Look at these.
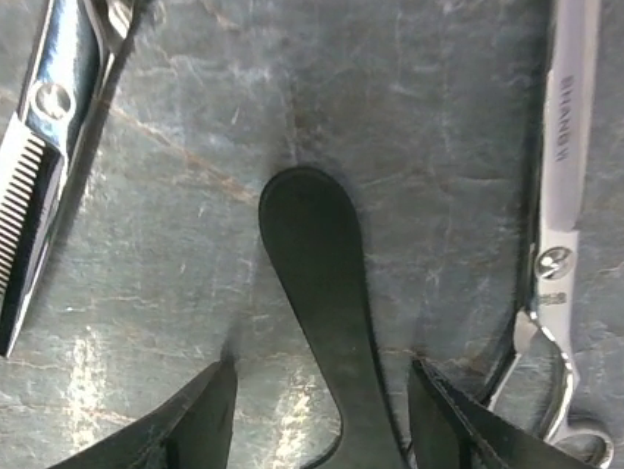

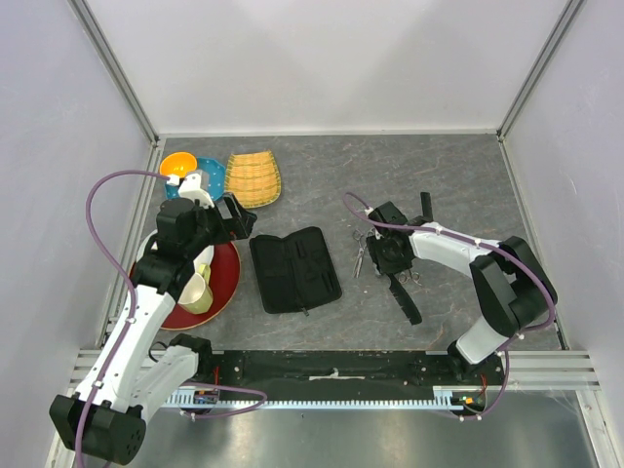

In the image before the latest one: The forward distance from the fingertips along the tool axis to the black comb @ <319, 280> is 1 centimetre.
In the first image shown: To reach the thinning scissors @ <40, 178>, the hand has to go left.
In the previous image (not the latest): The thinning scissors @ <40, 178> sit 12 centimetres from the camera.
